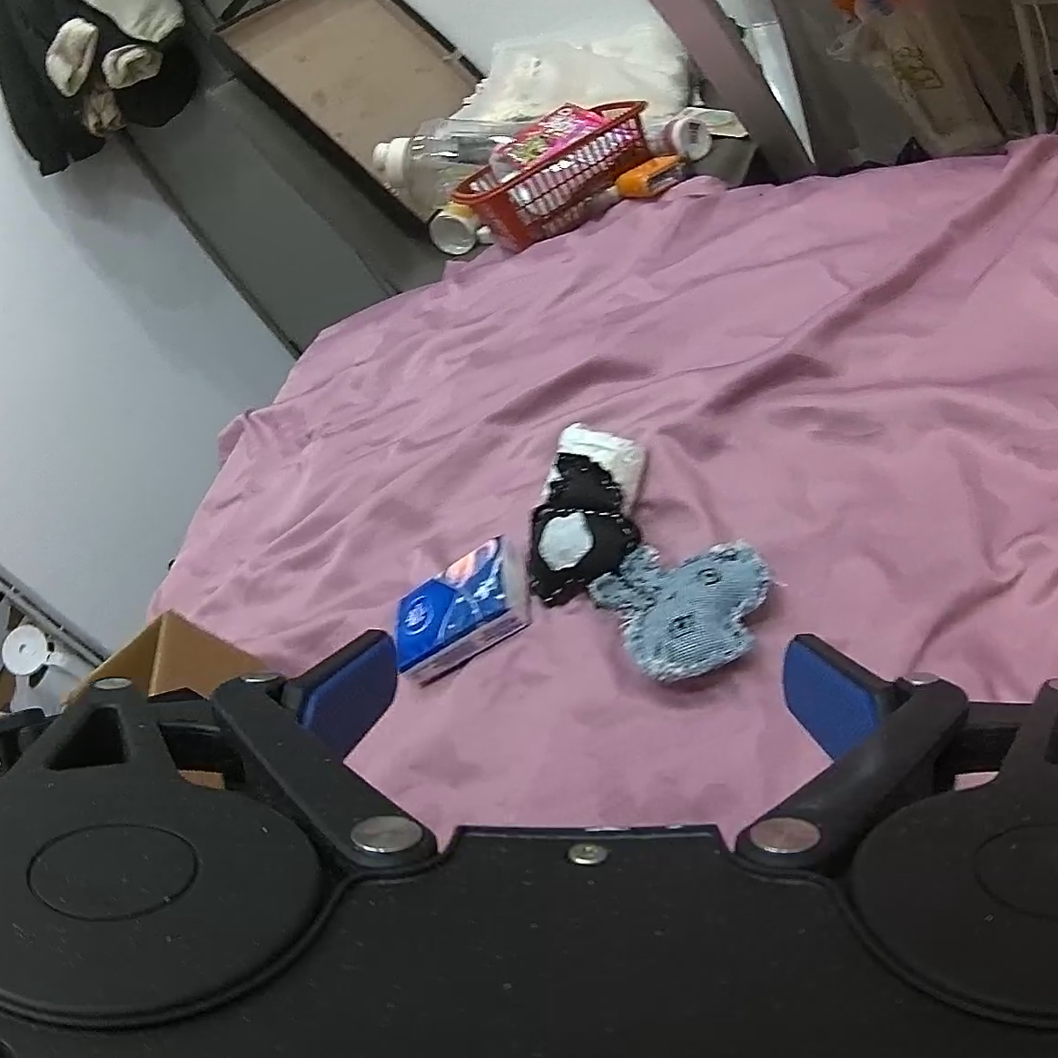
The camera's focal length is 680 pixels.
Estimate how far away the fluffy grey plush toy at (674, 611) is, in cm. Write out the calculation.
Physical size ≈ 6.4 cm
Edge pixels: (626, 644), (759, 554)
Size in pixels = √((759 - 626)² + (644 - 554)²) = 161 px
Distance from the camera = focal length · physical size / size in pixels = 680 · 6.4 / 161 = 27.0 cm
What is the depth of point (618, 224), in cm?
53.4
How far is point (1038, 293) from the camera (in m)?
0.295
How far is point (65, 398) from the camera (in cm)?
116.2
